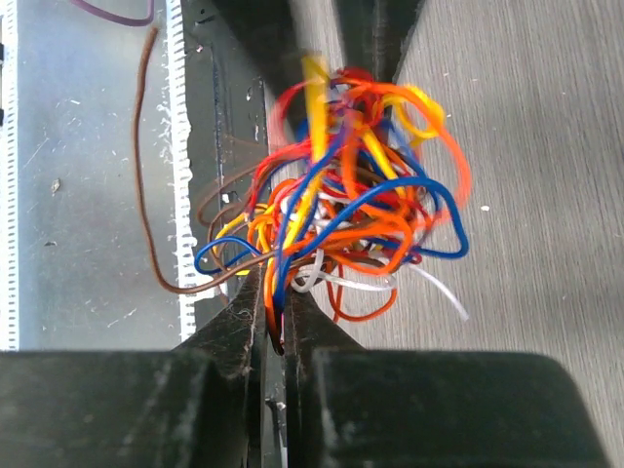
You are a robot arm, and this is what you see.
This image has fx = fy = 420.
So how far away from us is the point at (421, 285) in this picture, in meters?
0.350 m
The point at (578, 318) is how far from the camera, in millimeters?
302 mm
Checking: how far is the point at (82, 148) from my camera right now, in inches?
22.1 in
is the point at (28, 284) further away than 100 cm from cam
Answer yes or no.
no
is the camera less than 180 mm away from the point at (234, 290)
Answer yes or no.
no
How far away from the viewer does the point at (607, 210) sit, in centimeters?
29.8 cm
